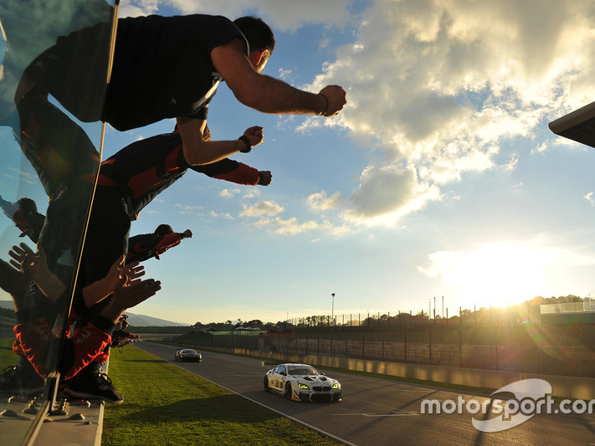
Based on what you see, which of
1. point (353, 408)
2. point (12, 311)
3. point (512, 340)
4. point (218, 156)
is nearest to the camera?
point (12, 311)

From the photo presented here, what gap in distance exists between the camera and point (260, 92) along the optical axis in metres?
1.25

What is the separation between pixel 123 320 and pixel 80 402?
125cm

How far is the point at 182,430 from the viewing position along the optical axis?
11.2 m

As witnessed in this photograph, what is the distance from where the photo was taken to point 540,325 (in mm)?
36041

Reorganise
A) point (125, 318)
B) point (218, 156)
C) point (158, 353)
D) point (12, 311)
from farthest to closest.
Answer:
point (158, 353) > point (125, 318) > point (218, 156) > point (12, 311)

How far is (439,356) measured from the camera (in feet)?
115

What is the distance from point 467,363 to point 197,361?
937 inches

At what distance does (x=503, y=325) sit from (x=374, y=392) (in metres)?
21.8

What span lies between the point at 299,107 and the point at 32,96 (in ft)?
2.37

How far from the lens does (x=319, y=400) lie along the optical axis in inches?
674

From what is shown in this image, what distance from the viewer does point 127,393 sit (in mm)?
17649

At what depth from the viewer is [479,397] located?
19.4 metres

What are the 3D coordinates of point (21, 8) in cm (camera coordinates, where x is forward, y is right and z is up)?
(91, -59, 46)

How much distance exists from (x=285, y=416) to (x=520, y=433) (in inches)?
267

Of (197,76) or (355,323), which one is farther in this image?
(355,323)

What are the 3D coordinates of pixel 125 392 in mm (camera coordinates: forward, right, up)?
(17863, -7173, -7058)

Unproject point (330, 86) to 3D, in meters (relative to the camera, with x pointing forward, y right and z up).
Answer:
(1.47, 0.11, 0.46)

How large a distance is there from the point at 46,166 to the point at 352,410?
52.0ft

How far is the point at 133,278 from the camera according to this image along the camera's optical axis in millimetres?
2068

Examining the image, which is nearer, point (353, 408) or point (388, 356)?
point (353, 408)

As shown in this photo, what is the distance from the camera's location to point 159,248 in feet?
10.7
